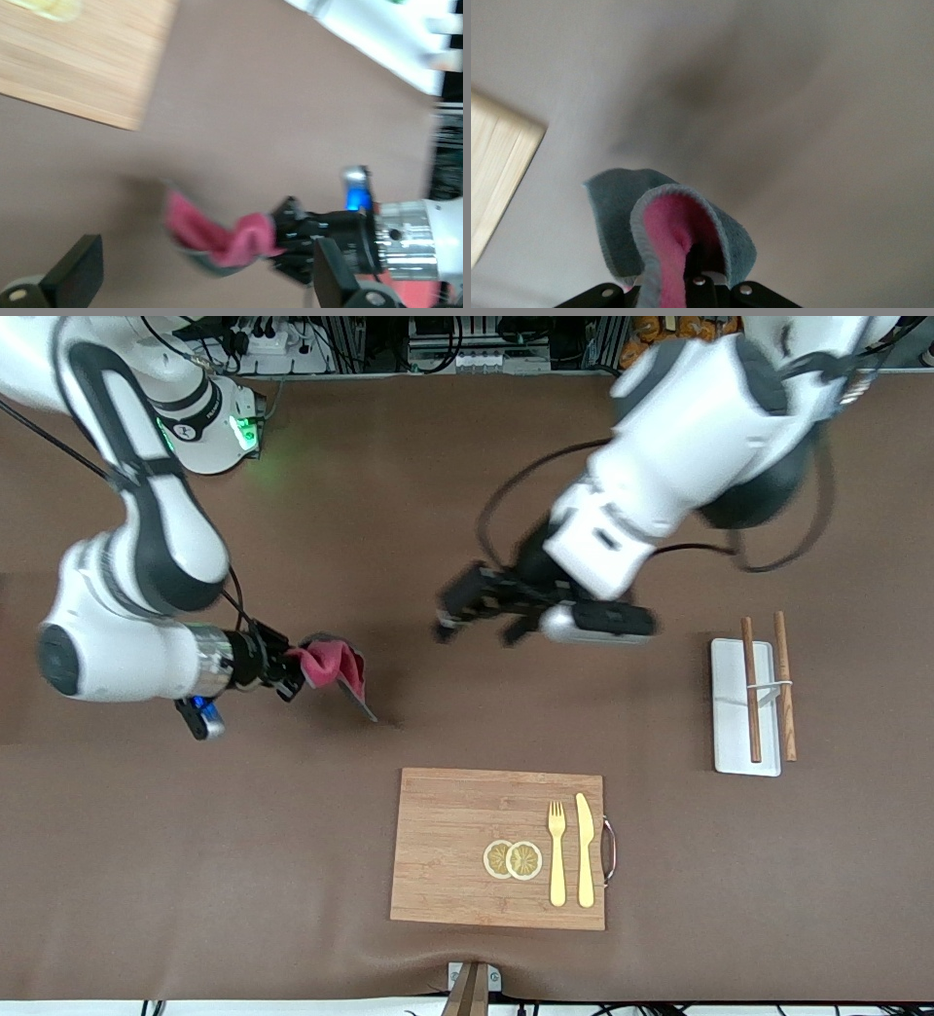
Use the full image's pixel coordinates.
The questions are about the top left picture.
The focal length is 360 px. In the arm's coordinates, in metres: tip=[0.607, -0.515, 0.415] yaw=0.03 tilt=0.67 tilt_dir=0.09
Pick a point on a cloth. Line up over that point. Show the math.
Cloth: pixel (210, 233)
Going straight down, the gripper lands at: (38, 157)
Gap right in the image ≈ 0.144 m
Gap up in the image ≈ -0.081 m
Image right, in the arm's axes = (cos(yaw), sin(yaw)) = (cos(0.03), sin(0.03)) = (1.000, 0.030)
Image up, in the arm's axes = (-sin(yaw), cos(yaw)) = (-0.030, 1.000)
Move = gap right · image right + gap up · image up = 0.144 · (1.000, 0.030) + (-0.081) · (-0.030, 1.000) = (0.146, -0.077) m
Target = tip + move = (0.607, -0.515) + (0.146, -0.077) = (0.753, -0.592) m
Distance to move = √(0.146² + (-0.077)²) = 0.165 m
Already lined up (within 0.02 m)? 0.165 ≥ 0.02, so no
